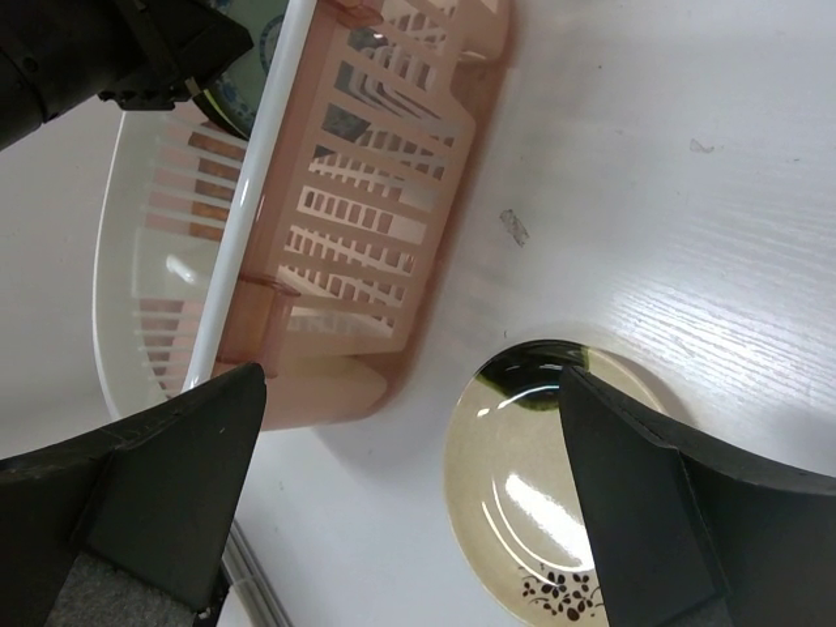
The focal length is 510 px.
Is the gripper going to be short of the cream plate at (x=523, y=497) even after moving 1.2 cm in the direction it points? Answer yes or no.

Yes

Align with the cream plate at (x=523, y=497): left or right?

Right, that's it.

